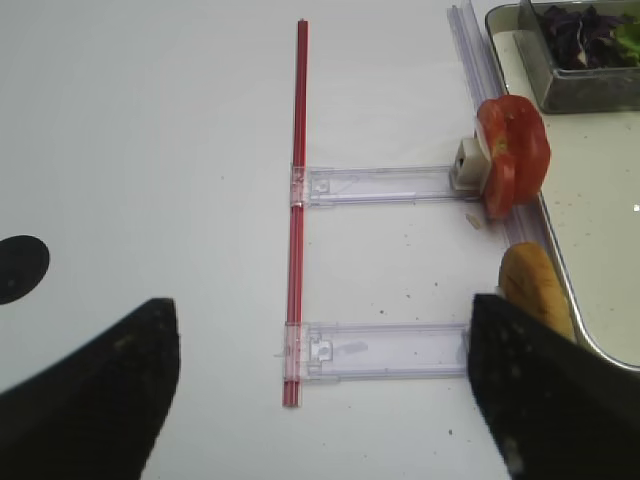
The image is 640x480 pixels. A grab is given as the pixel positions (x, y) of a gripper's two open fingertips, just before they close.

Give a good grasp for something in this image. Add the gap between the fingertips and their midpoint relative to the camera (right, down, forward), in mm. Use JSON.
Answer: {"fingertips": [[455, 132], [553, 168]], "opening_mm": 75, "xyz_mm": [137, -51, 370]}

